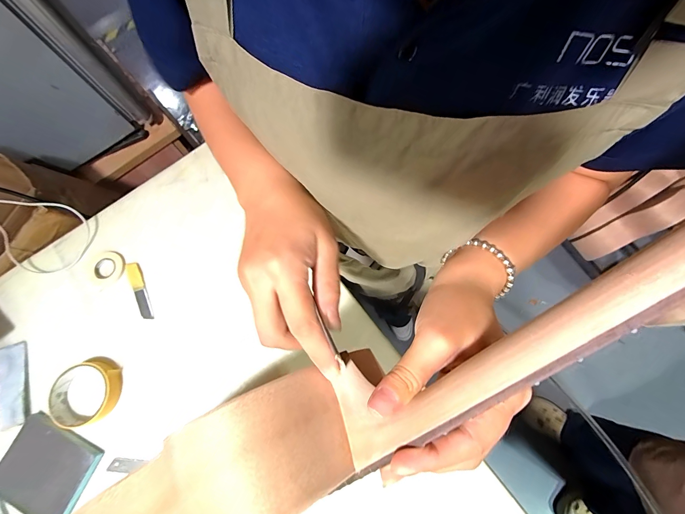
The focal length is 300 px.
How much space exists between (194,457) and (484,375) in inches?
6.05

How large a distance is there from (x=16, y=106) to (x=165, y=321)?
448 millimetres

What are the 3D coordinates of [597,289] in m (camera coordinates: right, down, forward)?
(0.096, 0.012, 0.113)

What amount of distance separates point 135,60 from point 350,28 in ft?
5.827

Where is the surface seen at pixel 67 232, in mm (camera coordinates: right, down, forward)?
(-475, -42, 519)

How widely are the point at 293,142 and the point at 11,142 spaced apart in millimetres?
679

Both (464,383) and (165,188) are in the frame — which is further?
(165,188)

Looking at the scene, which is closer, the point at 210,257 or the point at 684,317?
the point at 210,257

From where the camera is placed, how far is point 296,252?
0.183 m

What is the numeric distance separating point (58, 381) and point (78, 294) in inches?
5.09

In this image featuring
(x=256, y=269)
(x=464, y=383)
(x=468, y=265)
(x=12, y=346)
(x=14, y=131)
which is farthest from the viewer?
(x=14, y=131)

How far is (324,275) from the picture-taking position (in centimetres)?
19.7

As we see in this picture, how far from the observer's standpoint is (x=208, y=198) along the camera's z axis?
0.527 m

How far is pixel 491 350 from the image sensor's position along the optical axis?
0.451ft

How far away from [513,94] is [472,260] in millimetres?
108

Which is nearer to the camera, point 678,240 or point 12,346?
point 678,240

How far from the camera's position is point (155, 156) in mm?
729

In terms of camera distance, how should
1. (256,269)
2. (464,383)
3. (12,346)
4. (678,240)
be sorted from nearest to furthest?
(678,240), (464,383), (256,269), (12,346)

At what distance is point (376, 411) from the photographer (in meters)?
0.159

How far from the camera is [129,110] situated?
639mm

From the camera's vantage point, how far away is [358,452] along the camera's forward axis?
171 millimetres

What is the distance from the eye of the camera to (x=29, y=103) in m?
0.512

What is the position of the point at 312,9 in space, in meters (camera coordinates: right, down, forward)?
(-0.014, -0.115, 0.140)
